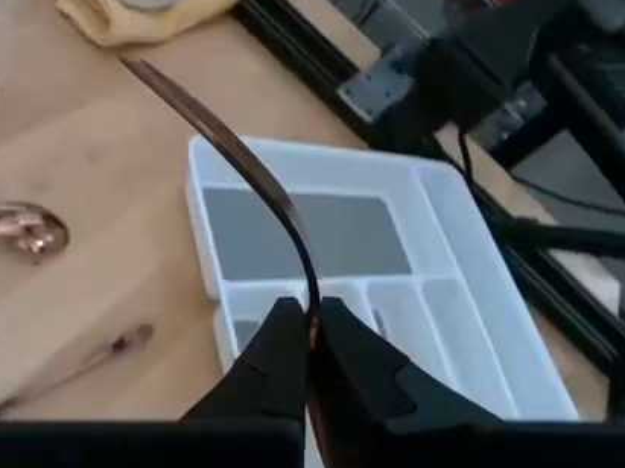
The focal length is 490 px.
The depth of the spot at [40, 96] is 368 mm.
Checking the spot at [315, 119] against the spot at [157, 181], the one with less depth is the spot at [157, 181].
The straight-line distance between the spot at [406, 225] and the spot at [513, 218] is 168 mm.
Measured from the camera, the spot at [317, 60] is 579 mm away.
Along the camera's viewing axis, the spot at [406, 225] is 502 mm out.
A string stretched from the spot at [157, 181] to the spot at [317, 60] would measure 282 mm.
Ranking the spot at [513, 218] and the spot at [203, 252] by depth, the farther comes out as the spot at [513, 218].
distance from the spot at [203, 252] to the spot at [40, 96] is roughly 182 mm
